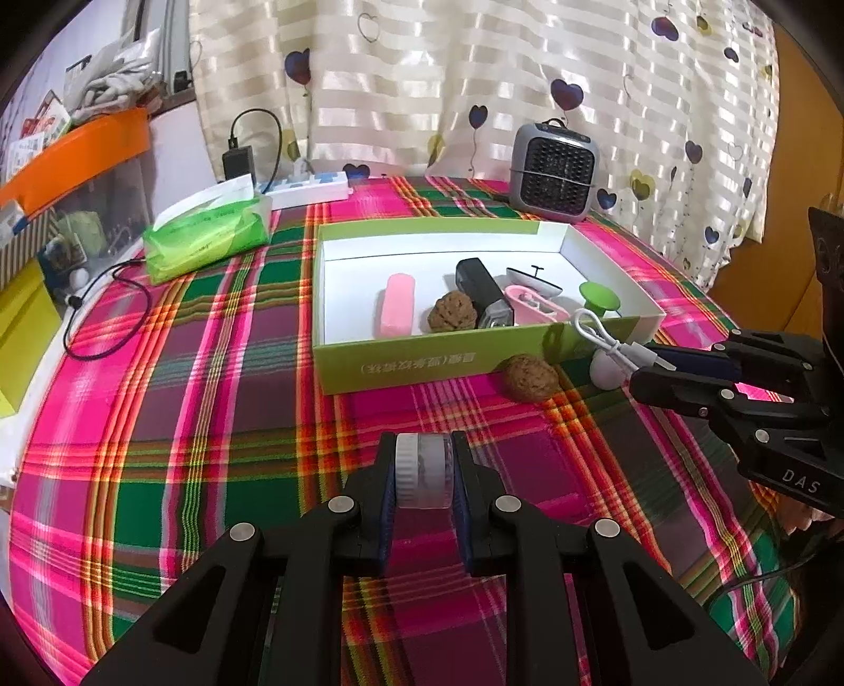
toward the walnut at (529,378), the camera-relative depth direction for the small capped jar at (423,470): farther
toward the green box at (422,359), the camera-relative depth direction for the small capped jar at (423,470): farther
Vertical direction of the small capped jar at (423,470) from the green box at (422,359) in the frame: down
